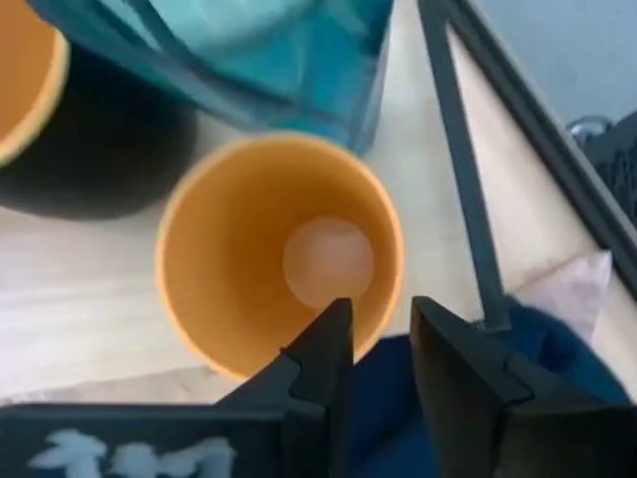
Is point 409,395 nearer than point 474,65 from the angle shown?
Yes

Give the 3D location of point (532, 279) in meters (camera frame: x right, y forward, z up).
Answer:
(0.181, 0.353, -0.034)

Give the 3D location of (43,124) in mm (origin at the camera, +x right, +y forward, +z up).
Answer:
(-93, 149, 39)

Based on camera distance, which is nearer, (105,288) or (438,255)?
(438,255)

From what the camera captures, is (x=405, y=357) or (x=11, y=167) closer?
(x=11, y=167)

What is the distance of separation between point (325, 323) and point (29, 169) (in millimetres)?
135

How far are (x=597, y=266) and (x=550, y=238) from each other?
48 millimetres

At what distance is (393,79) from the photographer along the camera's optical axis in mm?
239

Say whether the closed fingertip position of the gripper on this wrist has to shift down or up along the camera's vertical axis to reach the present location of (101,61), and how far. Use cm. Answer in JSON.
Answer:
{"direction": "up", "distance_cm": 8.3}

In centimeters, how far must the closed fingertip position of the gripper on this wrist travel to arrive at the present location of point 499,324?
12.3

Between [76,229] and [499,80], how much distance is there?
327 millimetres

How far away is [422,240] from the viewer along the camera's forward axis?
9.00 inches

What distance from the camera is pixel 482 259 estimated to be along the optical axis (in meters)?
0.21

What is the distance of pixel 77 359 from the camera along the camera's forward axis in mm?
259

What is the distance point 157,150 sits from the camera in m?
0.20

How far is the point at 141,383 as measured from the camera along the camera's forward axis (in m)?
0.26

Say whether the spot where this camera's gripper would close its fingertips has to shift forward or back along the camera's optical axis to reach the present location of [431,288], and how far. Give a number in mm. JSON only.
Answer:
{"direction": "forward", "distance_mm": 116}

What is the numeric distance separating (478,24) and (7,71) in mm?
336

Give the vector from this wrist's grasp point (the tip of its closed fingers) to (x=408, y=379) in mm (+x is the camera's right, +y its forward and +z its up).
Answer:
(42, 165, -72)

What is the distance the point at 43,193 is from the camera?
175mm

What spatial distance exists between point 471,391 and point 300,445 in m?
0.04

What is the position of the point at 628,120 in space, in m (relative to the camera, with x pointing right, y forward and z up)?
(0.407, 0.540, 0.156)

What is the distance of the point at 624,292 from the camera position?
0.33 m

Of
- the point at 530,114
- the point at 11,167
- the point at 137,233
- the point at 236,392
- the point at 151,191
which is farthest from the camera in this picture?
the point at 530,114

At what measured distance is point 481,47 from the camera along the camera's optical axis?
34.9cm

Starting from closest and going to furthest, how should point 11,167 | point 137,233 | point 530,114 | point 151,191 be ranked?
point 11,167 < point 151,191 < point 137,233 < point 530,114

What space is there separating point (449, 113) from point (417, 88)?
0.106 feet
